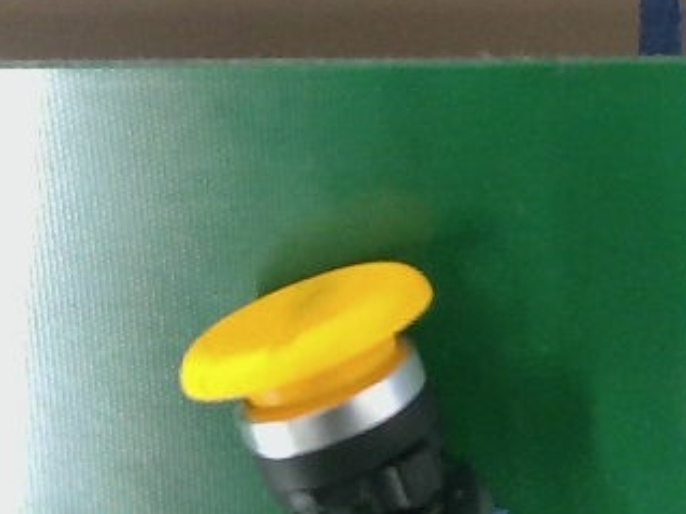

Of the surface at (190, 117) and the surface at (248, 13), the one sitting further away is the surface at (248, 13).
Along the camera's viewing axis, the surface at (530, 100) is 16.4 cm out.
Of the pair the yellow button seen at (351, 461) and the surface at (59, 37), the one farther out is the surface at (59, 37).
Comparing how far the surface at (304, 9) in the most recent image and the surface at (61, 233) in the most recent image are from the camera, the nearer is the surface at (61, 233) in the most recent image.
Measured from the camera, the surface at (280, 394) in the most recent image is 15.5 cm away.
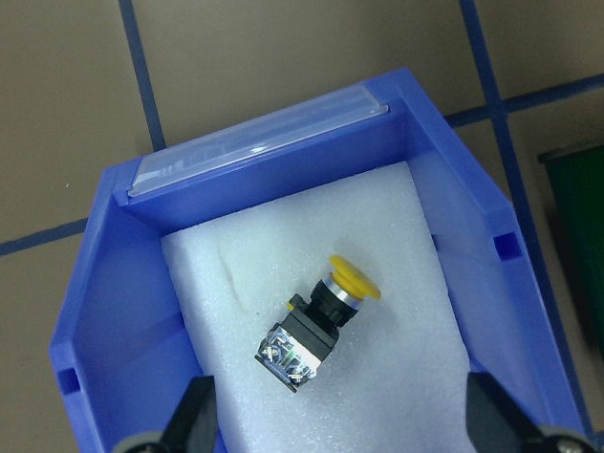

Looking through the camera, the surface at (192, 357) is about 29.0 cm away.
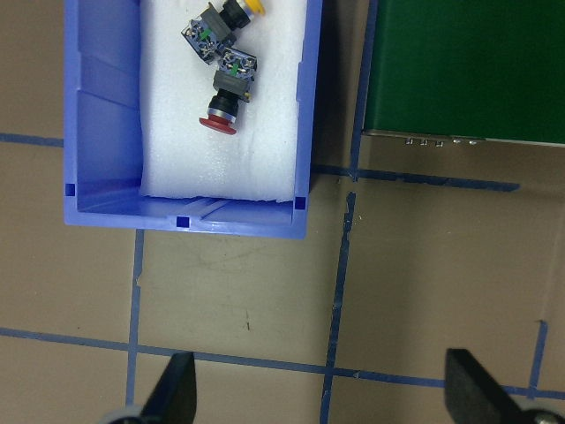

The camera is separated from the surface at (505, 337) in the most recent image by 47.5 cm.
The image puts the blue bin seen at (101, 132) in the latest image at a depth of 36.5 cm.
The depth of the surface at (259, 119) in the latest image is 42.3 cm.
